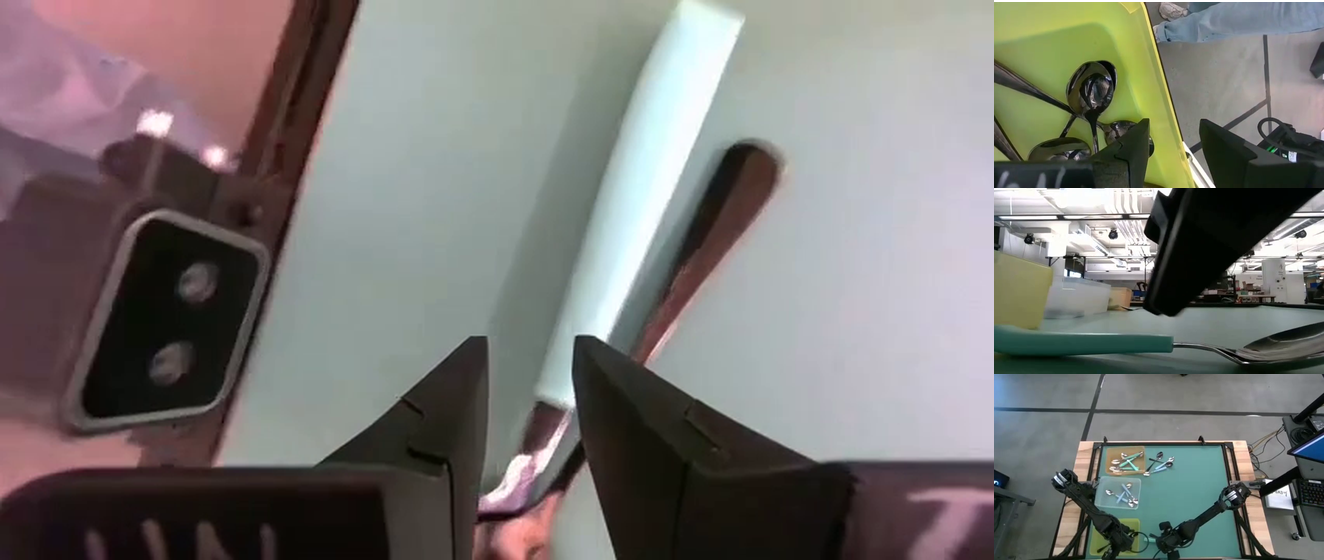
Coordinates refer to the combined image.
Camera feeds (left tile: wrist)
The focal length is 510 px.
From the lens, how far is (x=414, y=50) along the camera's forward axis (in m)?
0.149

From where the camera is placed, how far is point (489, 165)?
14.3cm

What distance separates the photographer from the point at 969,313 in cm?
13.2

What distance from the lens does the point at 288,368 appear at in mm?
139

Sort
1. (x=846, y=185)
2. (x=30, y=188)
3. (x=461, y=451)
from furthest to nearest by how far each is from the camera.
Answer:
(x=846, y=185) → (x=30, y=188) → (x=461, y=451)

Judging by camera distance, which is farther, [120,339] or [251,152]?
[251,152]

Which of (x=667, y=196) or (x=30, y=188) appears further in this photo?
(x=667, y=196)

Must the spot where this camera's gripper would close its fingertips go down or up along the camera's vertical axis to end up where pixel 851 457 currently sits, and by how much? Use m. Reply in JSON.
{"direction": "down", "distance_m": 0.028}

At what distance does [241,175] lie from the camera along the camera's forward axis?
143 millimetres

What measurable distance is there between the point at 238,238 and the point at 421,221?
0.047 meters

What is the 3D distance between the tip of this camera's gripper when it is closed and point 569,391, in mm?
23

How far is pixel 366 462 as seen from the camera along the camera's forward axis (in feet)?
0.191

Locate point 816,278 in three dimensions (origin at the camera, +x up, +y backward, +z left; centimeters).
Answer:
(0.0, -13.5, -8.7)

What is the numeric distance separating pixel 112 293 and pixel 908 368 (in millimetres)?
184

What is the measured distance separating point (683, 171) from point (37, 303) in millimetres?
148

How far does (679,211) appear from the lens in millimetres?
139

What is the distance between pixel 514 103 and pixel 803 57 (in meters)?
0.083

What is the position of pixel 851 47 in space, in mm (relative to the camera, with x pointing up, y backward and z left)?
(66, -143, -102)

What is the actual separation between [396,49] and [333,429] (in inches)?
4.34

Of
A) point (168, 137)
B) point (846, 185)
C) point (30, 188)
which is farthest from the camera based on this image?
point (846, 185)

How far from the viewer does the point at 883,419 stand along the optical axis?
0.129 meters

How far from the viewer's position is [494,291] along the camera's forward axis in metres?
0.139

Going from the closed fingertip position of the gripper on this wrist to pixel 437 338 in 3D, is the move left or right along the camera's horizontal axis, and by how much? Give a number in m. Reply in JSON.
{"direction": "left", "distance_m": 0.026}

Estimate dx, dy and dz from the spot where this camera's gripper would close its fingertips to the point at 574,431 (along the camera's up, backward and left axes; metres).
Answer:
(-0.020, -0.019, -0.010)

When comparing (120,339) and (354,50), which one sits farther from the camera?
(354,50)

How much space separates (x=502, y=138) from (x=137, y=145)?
0.290 ft

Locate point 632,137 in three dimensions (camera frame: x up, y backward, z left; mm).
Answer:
(35, -127, -35)
